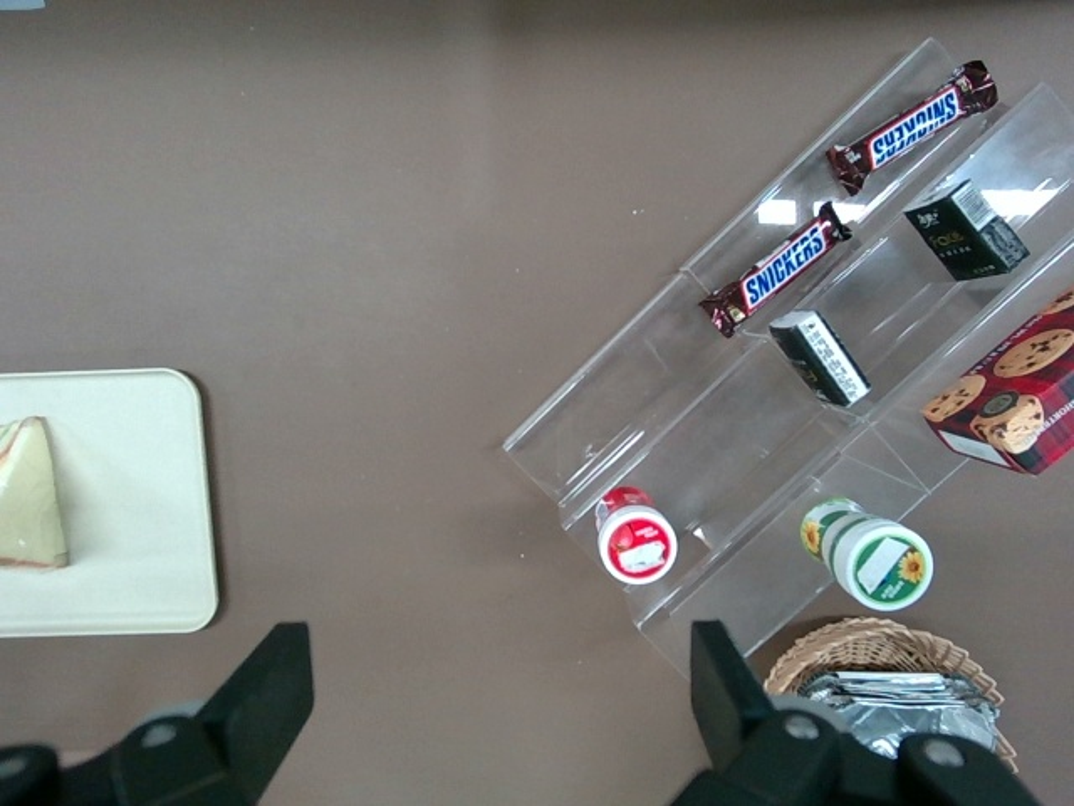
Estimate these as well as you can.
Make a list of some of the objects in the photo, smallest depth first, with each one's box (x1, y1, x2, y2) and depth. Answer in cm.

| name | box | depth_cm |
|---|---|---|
| white green jar | [800, 499, 935, 611] | 38.1 |
| white red jar | [596, 487, 678, 584] | 42.8 |
| chocolate candy bar | [769, 311, 871, 406] | 45.7 |
| chocolate candy bar | [700, 202, 851, 338] | 52.9 |
| clear plastic tray | [505, 40, 1074, 672] | 61.5 |
| wicker basket | [764, 618, 1017, 772] | 62.5 |

